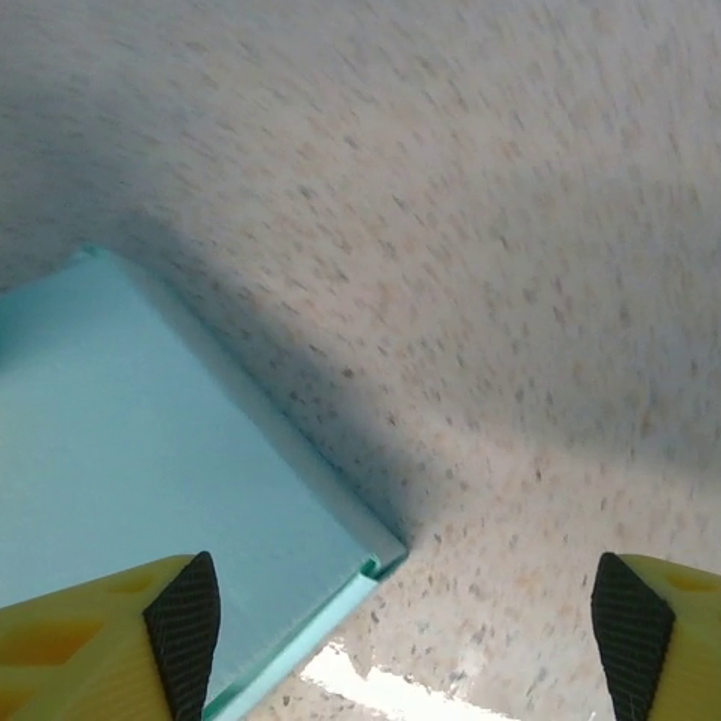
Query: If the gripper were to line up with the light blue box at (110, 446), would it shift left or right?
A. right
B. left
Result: B. left
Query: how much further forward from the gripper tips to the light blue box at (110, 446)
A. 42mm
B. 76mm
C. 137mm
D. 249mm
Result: B. 76mm
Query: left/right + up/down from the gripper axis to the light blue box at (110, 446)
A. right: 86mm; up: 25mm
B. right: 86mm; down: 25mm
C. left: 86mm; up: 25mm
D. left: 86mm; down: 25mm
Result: D. left: 86mm; down: 25mm
